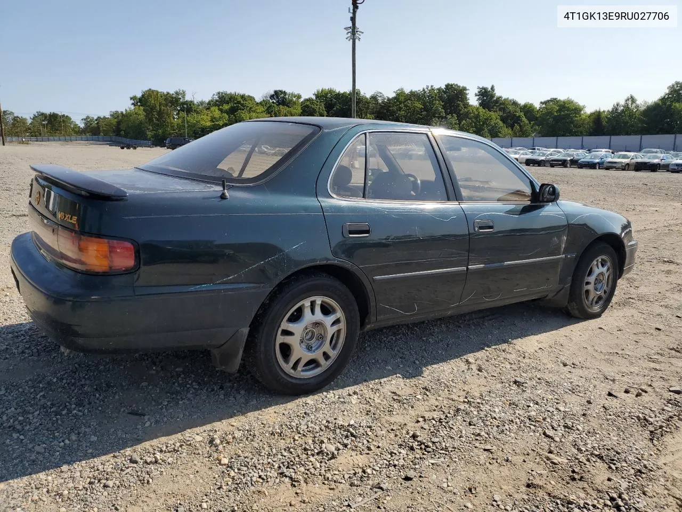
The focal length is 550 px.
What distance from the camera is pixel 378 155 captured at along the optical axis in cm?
367

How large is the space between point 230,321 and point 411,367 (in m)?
1.46

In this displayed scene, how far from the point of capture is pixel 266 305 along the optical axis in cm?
306

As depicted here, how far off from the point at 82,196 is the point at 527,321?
379cm

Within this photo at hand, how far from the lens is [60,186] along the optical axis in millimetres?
2809

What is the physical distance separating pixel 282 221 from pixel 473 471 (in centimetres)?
161

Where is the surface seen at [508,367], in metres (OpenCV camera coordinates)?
(1.19, 0.79, 3.89)

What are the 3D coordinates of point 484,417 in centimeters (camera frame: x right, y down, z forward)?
(82, 93, 316)

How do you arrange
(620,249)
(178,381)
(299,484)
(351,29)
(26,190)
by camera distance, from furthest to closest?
1. (351,29)
2. (26,190)
3. (620,249)
4. (178,381)
5. (299,484)

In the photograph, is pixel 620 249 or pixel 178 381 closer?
pixel 178 381

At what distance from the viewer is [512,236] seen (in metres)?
4.14

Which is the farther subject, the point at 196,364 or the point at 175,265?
the point at 196,364

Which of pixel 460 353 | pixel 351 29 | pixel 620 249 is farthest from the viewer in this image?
pixel 351 29

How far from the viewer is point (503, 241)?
13.4ft

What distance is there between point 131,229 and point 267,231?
70 centimetres

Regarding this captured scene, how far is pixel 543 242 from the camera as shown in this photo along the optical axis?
14.4ft

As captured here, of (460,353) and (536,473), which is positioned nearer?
(536,473)

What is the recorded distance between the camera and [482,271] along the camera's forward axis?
13.1 feet

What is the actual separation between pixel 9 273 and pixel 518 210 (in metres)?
4.85

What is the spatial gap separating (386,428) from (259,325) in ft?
2.94

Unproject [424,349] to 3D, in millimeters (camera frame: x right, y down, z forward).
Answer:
(625, 701, 4121)

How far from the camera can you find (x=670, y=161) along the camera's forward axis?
35.5 m

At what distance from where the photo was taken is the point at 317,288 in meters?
3.18
